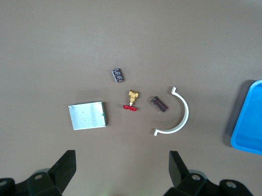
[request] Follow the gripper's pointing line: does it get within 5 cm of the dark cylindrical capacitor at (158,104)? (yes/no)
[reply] no
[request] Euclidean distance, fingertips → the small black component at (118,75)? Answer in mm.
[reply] roughly 439 mm
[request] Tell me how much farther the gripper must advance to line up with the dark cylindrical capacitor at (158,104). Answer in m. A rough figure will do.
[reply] roughly 0.42 m
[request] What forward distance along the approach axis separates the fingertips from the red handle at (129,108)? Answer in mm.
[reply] roughly 417 mm
